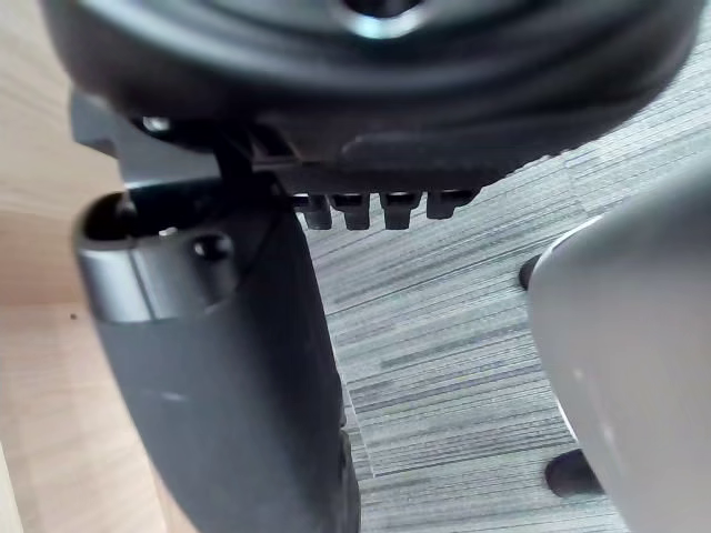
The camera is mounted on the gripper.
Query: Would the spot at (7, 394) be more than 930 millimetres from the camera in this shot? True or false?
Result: False
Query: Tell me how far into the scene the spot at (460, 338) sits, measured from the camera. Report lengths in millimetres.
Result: 548 millimetres
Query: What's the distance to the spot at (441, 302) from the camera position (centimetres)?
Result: 55.5 centimetres
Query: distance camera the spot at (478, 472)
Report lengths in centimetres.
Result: 54.5 centimetres
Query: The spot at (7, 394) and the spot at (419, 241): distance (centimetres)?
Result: 67.7 centimetres
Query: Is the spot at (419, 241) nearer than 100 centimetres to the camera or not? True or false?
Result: True
